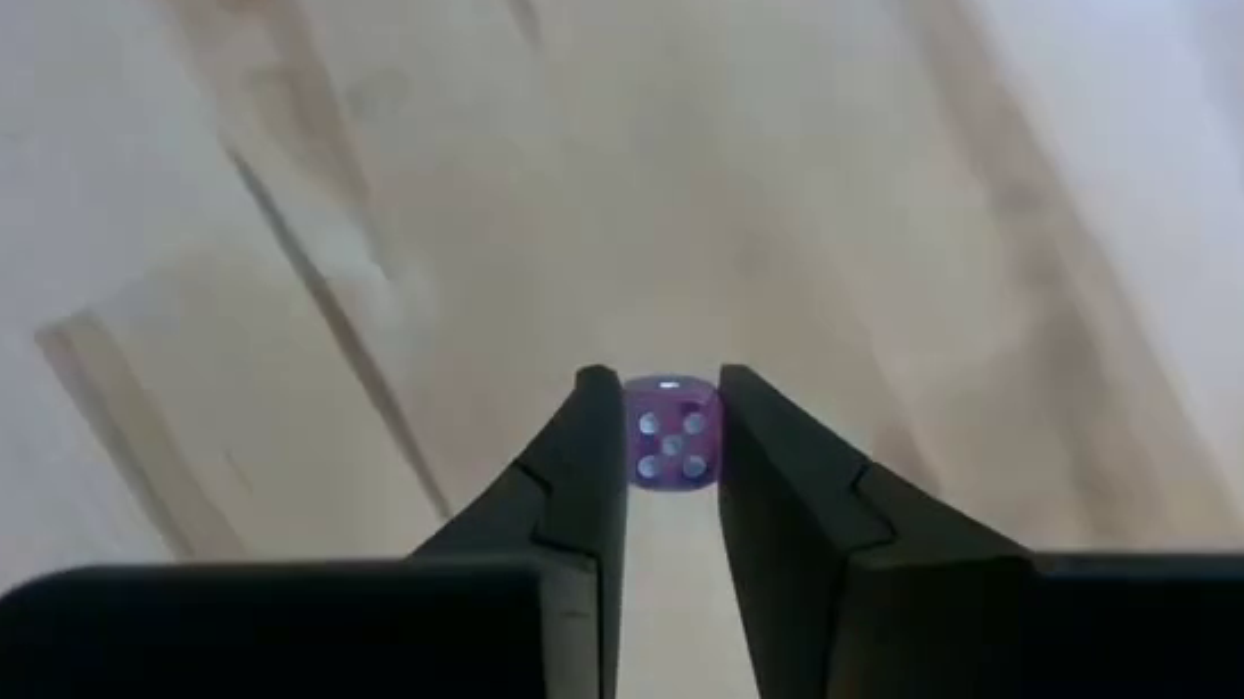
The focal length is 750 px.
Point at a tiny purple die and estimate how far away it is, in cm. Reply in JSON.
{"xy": [675, 410], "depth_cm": 10.4}
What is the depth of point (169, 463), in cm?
12.9
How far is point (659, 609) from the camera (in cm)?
14.4
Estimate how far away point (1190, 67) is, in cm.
14.8
